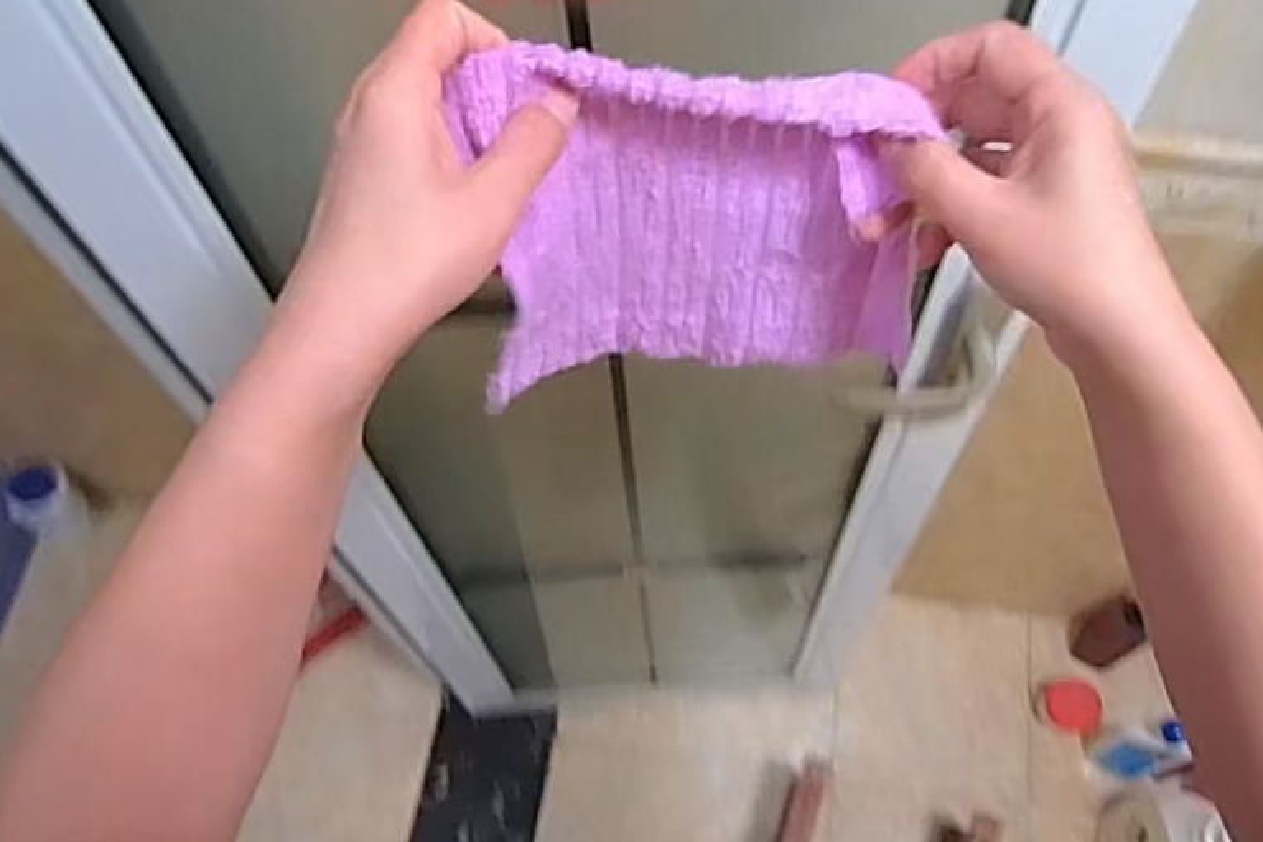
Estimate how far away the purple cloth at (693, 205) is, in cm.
40.6
